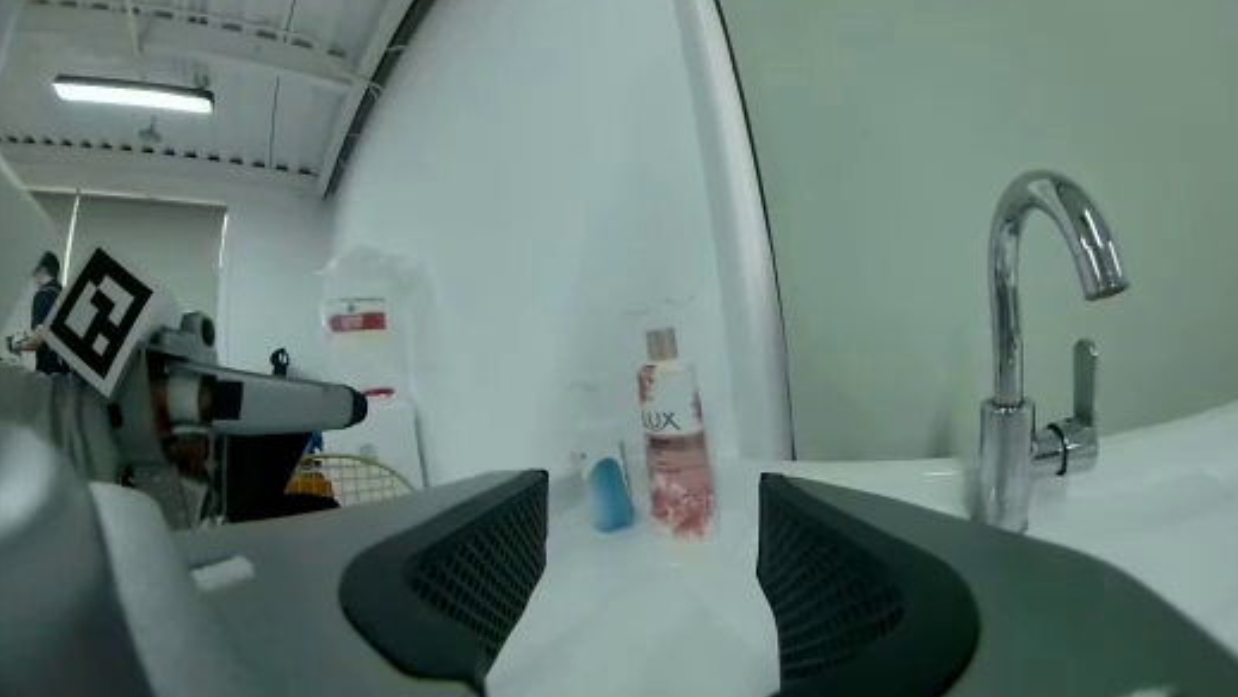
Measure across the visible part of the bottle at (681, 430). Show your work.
True span ≈ 5.9 cm
Edge pixels: (644, 435), (703, 428)
Span in pixels = sqrt((703 - 644)^2 + (435 - 428)^2) = 59 px
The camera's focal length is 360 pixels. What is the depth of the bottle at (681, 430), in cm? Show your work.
Depth = focal length * true span / span in pixels = 360 * 5.9 / 59 = 36.0 cm
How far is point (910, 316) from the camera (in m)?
0.41
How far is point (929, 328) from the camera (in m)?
0.40
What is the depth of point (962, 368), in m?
0.37
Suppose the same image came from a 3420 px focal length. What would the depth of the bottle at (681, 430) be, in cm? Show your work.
Depth = focal length * true span / span in pixels = 3420 * 5.9 / 59 = 342.0 cm
